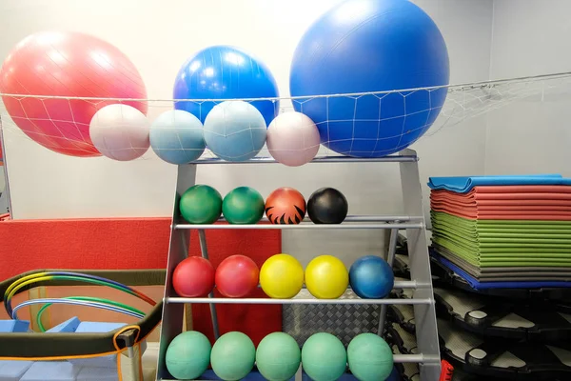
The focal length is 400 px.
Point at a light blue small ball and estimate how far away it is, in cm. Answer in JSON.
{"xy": [235, 130], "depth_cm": 149.1}
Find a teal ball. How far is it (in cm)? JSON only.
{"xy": [177, 137], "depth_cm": 156.4}
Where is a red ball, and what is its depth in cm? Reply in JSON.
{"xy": [237, 276], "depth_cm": 174.2}
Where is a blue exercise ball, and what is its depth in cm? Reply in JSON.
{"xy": [225, 81], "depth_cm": 165.0}
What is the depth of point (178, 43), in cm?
225.8
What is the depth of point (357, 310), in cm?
228.3
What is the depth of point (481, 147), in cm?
226.7
